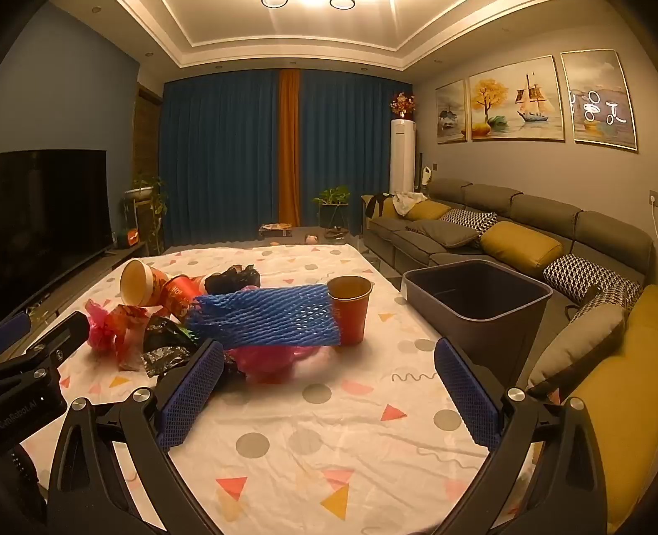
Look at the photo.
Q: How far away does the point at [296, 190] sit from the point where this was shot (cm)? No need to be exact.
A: ~334 cm.
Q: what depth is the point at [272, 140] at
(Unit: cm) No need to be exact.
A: ~305 cm.
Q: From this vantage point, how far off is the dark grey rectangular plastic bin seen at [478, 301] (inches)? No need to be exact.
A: ~20 in.
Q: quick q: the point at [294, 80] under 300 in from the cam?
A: Yes.
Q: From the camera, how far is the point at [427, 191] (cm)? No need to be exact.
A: ~302 cm.
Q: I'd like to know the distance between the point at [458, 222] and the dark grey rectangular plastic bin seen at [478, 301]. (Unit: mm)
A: ~1752 mm.
